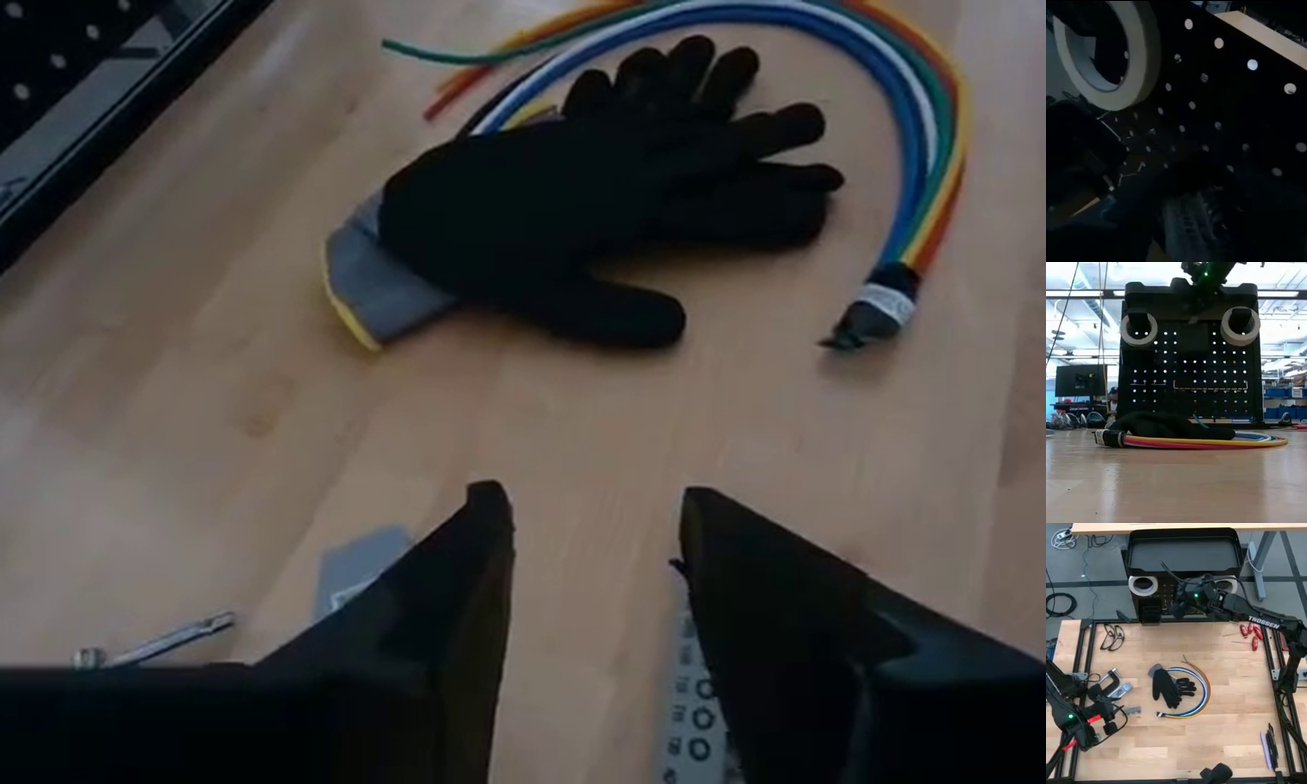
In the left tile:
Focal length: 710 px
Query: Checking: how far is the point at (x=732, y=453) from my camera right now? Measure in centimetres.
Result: Somewhere near 24.1 cm.
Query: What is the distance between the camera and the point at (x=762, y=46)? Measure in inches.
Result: Around 14.3 in.
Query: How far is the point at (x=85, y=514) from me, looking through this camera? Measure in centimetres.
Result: Around 30.1 cm.
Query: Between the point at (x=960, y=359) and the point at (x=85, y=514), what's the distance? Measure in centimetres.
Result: Looks like 34.9 cm.
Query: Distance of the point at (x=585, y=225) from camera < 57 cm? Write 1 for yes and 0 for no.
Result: 1
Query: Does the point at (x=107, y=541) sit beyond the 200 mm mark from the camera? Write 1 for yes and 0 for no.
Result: 1
